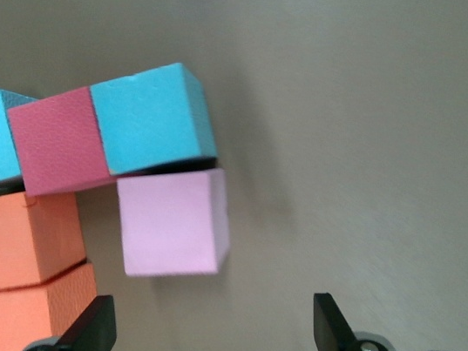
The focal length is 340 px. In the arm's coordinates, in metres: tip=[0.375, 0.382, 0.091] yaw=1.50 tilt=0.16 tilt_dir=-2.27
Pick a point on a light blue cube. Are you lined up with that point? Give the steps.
Light blue cube: pixel (151, 112)
Spot straight below the gripper: (239, 248)
Gap right in the image ~ -0.046 m
Gap up in the image ~ 0.098 m
Image right, in the arm's axes = (cos(yaw), sin(yaw)) = (cos(1.50), sin(1.50)) = (0.071, 0.997)
Image up, in the arm's axes = (-sin(yaw), cos(yaw)) = (-0.997, 0.071)
Move = gap right * image right + gap up * image up = -0.046 * (0.071, 0.997) + 0.098 * (-0.997, 0.071) = (-0.101, -0.039) m
New position = tip + move = (0.375, 0.382) + (-0.101, -0.039) = (0.274, 0.343) m
Distance to move = sqrt((-0.101)**2 + (-0.039)**2) = 0.108 m
Lined up (within 0.02 m)? 0.108 >= 0.02, so no
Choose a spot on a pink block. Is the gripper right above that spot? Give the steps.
Pink block: pixel (174, 213)
Spot straight below the gripper: (239, 248)
Gap right in the image ~ -0.033 m
Gap up in the image ~ 0.035 m
Image right, in the arm's axes = (cos(yaw), sin(yaw)) = (cos(1.50), sin(1.50)) = (0.071, 0.997)
Image up, in the arm's axes = (-sin(yaw), cos(yaw)) = (-0.997, 0.071)
Move = gap right * image right + gap up * image up = -0.033 * (0.071, 0.997) + 0.035 * (-0.997, 0.071) = (-0.037, -0.030) m
New position = tip + move = (0.375, 0.382) + (-0.037, -0.030) = (0.338, 0.352) m
Distance to move = sqrt((-0.037)**2 + (-0.030)**2) = 0.048 m
Lined up (within 0.02 m)? 0.048 >= 0.02, so no
